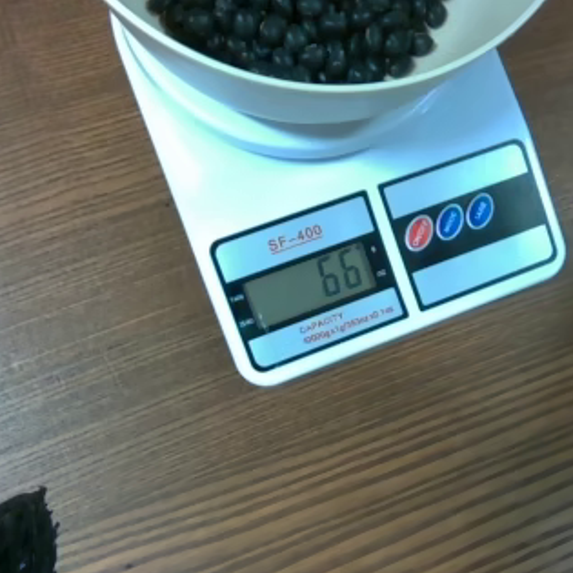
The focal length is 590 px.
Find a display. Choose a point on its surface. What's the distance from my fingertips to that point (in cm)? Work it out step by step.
Where the fingertips would meet: pixel (336, 530), depth ≈ 9.5 cm
Display: pixel (330, 277), depth ≈ 24.1 cm
Forward = object depth - fingertip depth = 24.1 - 9.5 = 14.6 cm
Right of the fingertips ≈ -0.4 cm
Down from the fingertips ≈ -5.2 cm
Straight-line distance = √(forward² + right² + down²) = √(14.6² + (-0.4)² + (-5.2)²) = 15.5 cm
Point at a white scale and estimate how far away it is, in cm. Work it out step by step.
Pixel: (370, 226)
Edges: (177, 208), (510, 86)
Span in the image = √((510 - 177)² + (208 - 86)²) = 355 px
Real span ≈ 15.0 cm
Depth = focal length × real span / span in the image = 590 × 15.0 / 355 = 24.9 cm
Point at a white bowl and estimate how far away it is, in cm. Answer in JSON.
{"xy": [350, 104], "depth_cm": 17.2}
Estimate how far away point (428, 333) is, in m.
0.265
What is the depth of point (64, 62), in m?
0.251
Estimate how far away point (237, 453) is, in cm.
25.0
